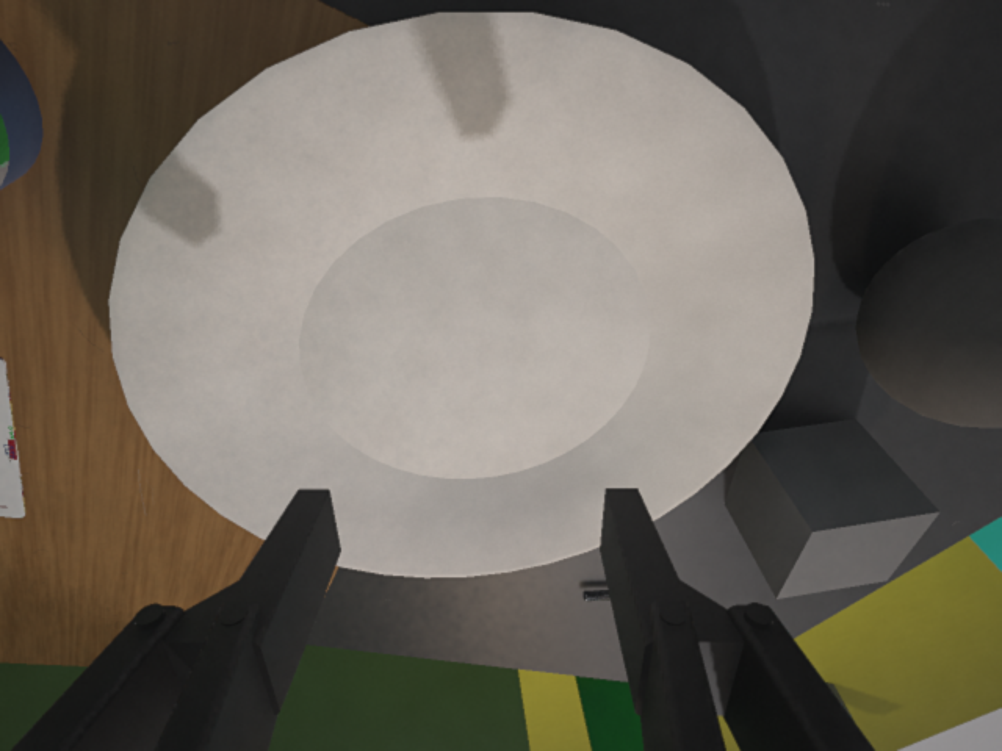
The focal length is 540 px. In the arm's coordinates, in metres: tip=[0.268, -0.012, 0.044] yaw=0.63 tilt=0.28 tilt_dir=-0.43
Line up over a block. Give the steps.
Block: pixel (825, 507)
Spot straight below the gripper: (451, 353)
Offset right in the picture ≈ 0.143 m
Offset up in the picture ≈ -0.066 m
Picture right, in the arm's axes = (cos(yaw), sin(yaw)) = (cos(0.63), sin(0.63)) = (0.808, 0.589)
Picture up, in the arm's axes = (-sin(yaw), cos(yaw)) = (-0.589, 0.808)
Move = offset right × picture right + offset up × picture up = 0.143 × (0.808, 0.589) + (-0.066) × (-0.589, 0.808) = (0.154, 0.031) m
Target = tip + move = (0.268, -0.012) + (0.154, 0.031) = (0.422, 0.019) m
Length of the move = √(0.154² + 0.031²) = 0.157 m
Lined up to begin with (within 0.02 m)? 0.157 ≥ 0.02, so no
